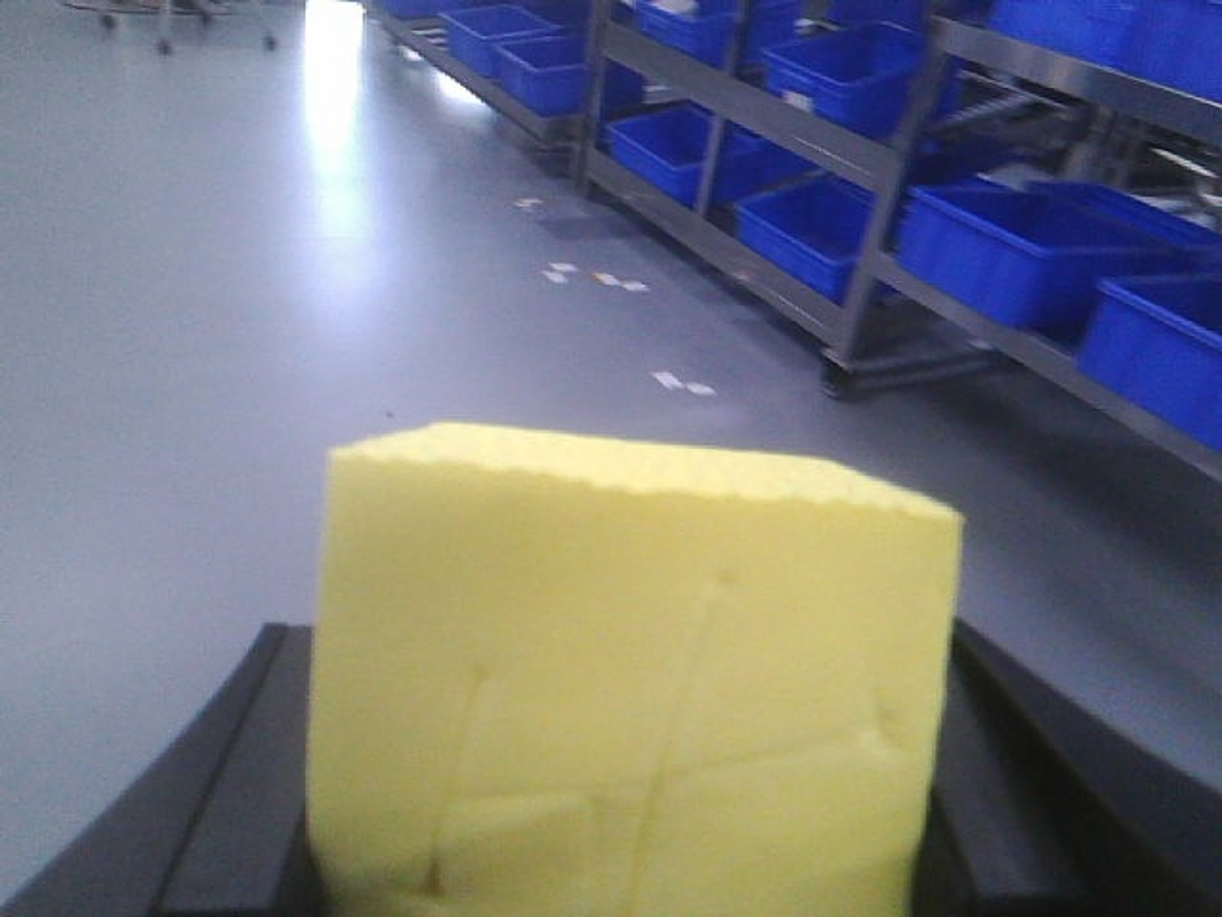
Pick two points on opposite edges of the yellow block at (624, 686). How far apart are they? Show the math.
True span ≈ 5.8 cm
Edge pixels: (314, 662), (942, 712)
Span in the image = √((942 - 314)² + (712 - 662)²) = 630 px
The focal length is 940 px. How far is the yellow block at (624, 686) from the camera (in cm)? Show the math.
Depth = focal length · true span / span in the image = 940 · 5.8 / 630 = 8.7 cm
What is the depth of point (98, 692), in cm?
129.0
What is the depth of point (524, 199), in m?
3.181
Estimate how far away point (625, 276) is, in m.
2.769
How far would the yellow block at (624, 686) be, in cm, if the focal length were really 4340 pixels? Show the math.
Depth = focal length · true span / span in the image = 4340 · 5.8 / 630 = 40.0 cm
